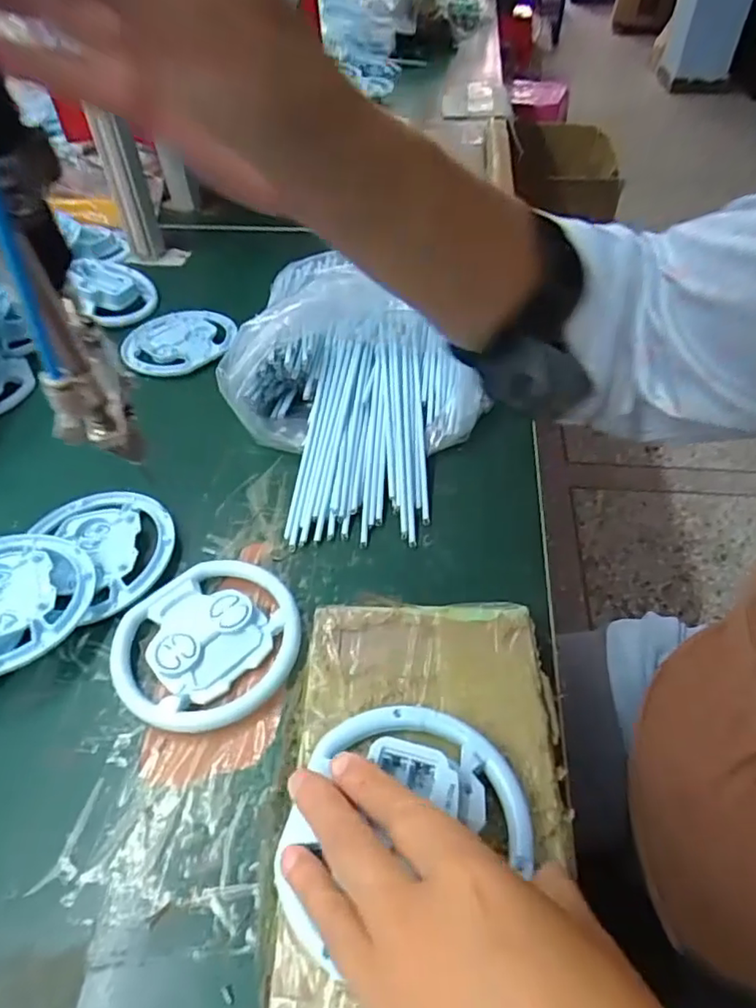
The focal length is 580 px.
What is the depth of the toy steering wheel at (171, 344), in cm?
55.0
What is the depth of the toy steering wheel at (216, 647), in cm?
33.7
